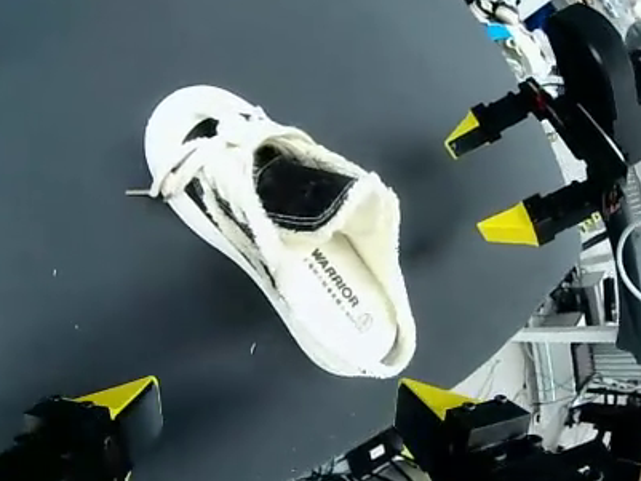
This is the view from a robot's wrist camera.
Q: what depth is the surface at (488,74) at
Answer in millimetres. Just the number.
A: 480
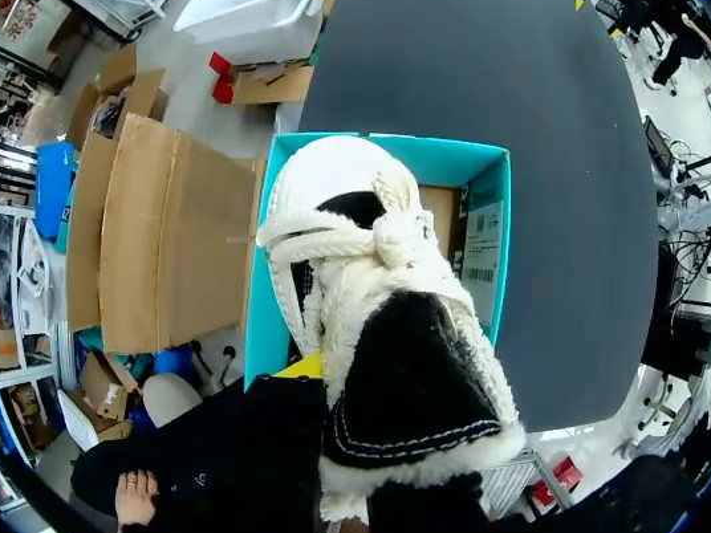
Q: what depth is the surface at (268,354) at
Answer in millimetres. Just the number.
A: 275
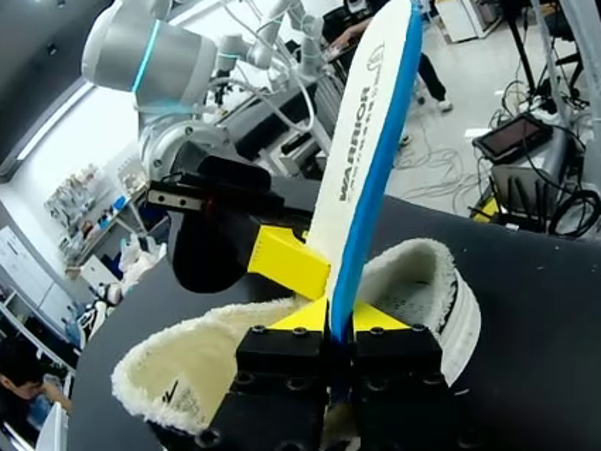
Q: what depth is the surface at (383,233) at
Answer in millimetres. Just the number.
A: 264
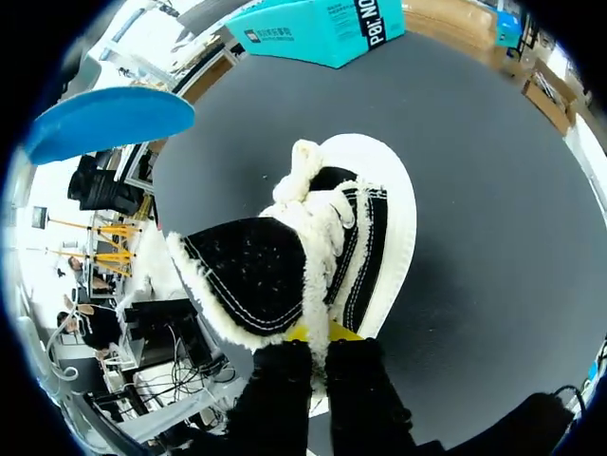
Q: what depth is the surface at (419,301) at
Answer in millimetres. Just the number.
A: 172
